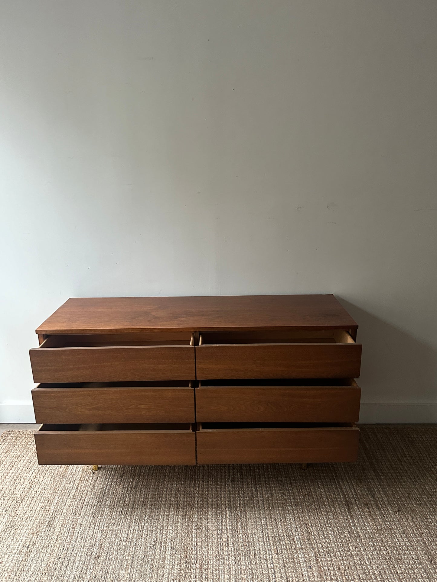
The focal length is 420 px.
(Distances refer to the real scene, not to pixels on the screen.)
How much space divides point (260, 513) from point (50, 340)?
1.02 meters

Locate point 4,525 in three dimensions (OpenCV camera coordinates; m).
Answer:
(-0.78, 0.85, 1.52)

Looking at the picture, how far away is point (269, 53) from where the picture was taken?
165 cm

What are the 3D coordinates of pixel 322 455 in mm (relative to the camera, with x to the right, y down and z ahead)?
(395, 626, 1599)

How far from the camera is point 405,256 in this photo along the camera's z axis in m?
1.88

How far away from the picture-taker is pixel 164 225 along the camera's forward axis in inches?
72.2

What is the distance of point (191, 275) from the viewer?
74.6 inches

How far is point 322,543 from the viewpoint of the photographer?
56.4 inches

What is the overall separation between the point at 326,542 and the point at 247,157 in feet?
4.86

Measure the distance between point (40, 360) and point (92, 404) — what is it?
0.81ft

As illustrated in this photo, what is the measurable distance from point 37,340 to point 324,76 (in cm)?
172

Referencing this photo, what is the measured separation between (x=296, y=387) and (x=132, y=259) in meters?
0.90

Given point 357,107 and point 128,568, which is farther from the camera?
point 357,107

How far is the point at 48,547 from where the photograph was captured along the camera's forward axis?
56.6 inches

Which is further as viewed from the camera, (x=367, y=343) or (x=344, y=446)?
(x=367, y=343)

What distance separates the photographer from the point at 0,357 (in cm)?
202

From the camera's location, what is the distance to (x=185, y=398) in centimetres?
156

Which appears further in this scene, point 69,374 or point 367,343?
point 367,343

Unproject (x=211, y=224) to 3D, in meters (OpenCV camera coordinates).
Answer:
(-0.03, -0.29, 1.83)

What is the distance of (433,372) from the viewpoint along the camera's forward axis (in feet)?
6.70

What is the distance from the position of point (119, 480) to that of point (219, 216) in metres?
1.19
